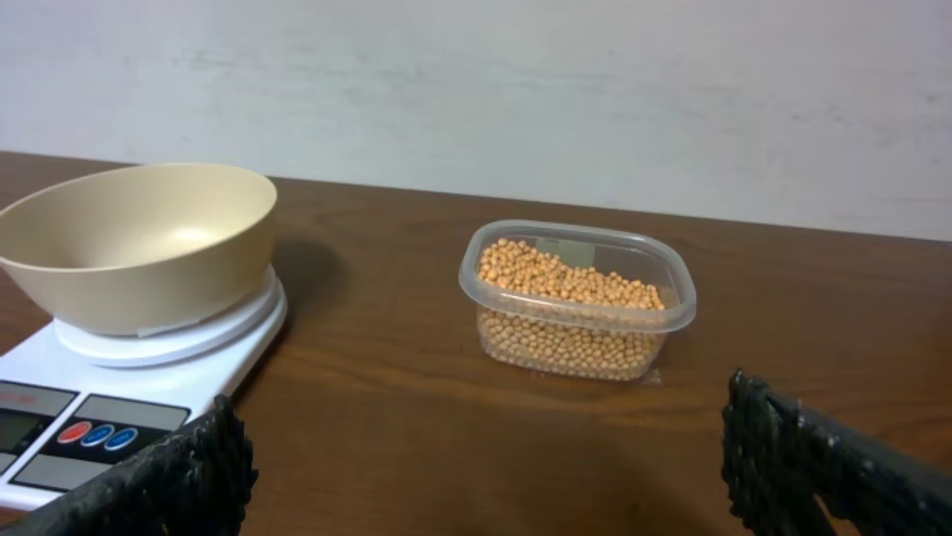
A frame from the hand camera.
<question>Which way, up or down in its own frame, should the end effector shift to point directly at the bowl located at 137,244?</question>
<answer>down</answer>
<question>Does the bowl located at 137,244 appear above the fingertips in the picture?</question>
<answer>yes</answer>
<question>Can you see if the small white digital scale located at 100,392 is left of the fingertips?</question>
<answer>yes</answer>
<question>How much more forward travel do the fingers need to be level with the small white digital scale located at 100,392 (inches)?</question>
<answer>6.1 inches</answer>
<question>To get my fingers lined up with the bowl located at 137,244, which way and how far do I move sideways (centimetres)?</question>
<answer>left 26.7 centimetres</answer>
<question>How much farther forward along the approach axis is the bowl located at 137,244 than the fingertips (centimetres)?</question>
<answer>27.8 centimetres</answer>
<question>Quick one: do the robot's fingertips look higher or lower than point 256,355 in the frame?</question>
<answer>lower</answer>
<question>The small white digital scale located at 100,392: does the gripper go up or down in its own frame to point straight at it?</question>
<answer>down</answer>
